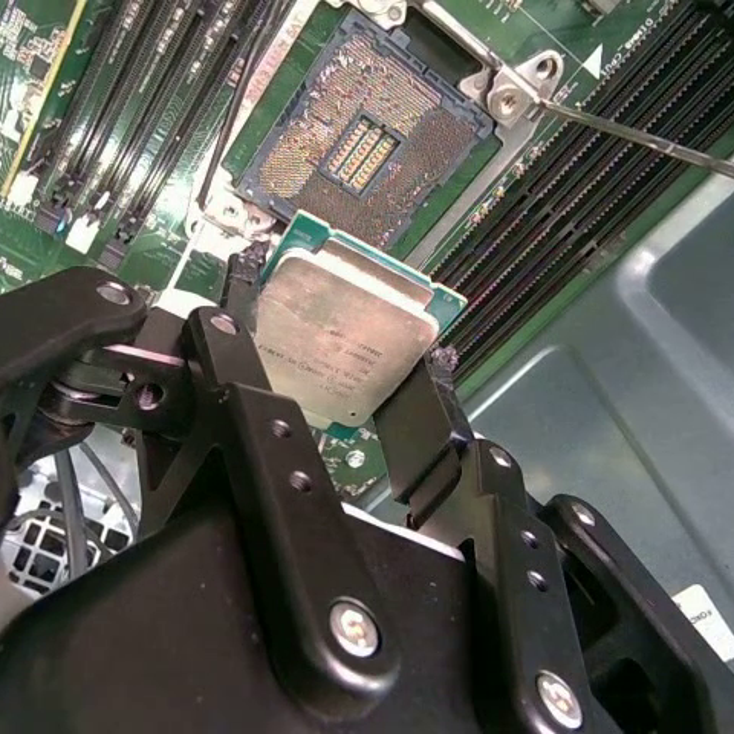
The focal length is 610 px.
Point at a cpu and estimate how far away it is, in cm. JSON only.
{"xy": [340, 314], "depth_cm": 14.1}
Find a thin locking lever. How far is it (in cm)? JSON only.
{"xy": [635, 136], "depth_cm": 13.2}
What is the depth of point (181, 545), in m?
0.071
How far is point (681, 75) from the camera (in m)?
0.163
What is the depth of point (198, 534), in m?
0.073
